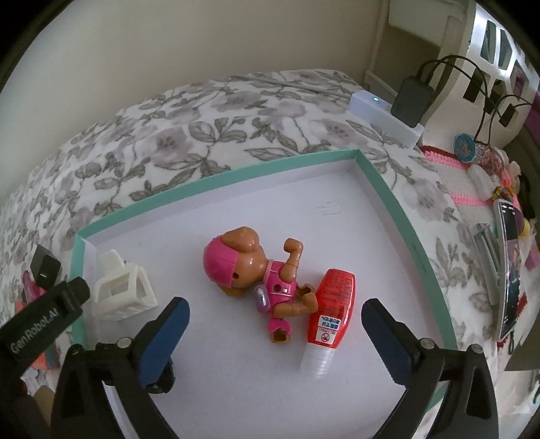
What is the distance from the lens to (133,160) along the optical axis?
0.210m

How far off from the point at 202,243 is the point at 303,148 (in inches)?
5.85

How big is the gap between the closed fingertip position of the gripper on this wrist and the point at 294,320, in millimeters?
28

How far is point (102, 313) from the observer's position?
0.109 meters

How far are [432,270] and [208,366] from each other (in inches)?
7.24

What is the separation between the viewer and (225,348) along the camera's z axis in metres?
0.130

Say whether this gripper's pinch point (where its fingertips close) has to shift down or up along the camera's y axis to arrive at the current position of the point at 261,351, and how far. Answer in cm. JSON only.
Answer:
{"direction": "down", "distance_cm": 4.3}

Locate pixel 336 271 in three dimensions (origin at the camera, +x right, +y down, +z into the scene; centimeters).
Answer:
(4.3, 2.3, 13.6)

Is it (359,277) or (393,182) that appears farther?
(393,182)

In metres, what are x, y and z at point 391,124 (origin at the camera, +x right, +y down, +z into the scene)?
(0.165, -0.159, 0.226)

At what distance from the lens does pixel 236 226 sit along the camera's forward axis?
170 millimetres

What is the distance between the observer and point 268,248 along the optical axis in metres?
0.163

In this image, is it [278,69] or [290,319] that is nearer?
[290,319]

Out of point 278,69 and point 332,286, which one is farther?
point 278,69

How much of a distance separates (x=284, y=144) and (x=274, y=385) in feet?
0.760

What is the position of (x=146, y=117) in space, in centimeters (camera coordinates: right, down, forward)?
(-21.4, -20.3, 25.8)

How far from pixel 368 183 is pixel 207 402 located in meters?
0.230

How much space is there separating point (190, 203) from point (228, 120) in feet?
0.452

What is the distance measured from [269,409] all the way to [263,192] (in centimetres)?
17.9

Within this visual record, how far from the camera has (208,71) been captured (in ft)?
1.018

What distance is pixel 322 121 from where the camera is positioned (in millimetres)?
240

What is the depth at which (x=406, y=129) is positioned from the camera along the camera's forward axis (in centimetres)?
21.3

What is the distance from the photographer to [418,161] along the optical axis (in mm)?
221

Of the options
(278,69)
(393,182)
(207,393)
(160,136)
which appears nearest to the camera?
(207,393)

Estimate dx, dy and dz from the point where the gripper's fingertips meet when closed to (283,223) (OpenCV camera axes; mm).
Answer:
(7, -49, 43)

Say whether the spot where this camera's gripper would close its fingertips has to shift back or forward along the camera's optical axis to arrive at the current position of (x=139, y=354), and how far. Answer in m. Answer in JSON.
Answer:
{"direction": "back", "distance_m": 0.073}

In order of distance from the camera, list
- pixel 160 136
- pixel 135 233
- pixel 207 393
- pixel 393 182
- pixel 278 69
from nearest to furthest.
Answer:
pixel 207 393
pixel 135 233
pixel 393 182
pixel 160 136
pixel 278 69
